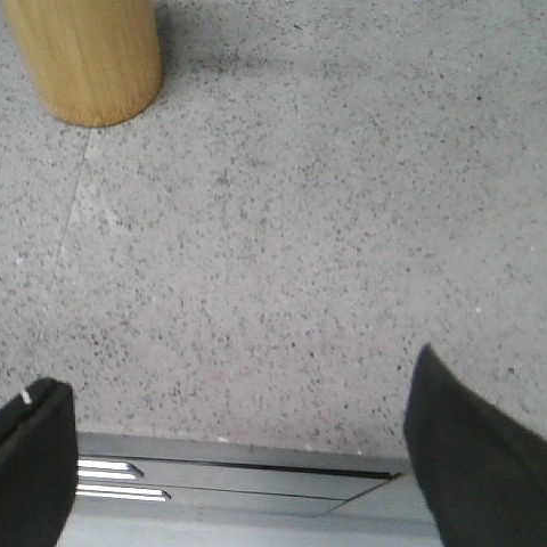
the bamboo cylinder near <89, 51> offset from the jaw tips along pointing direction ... 0.214 m
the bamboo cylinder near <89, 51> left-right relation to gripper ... left
